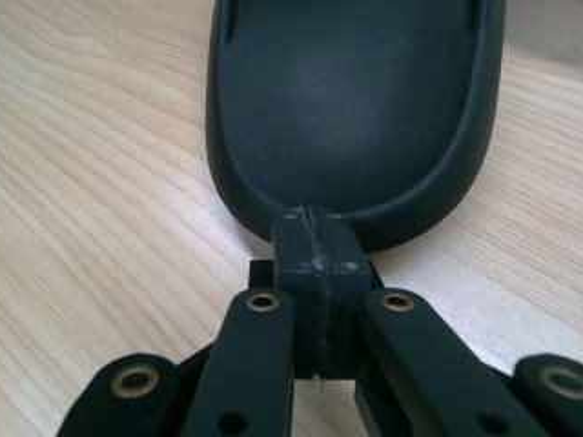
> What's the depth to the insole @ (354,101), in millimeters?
about 109 mm
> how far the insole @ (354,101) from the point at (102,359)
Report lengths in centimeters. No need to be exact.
about 11 cm
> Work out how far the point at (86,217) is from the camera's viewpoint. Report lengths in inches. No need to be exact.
about 6 in
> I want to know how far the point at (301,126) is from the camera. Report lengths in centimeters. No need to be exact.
about 11 cm
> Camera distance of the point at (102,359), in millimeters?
about 122 mm
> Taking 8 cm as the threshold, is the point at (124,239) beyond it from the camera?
yes
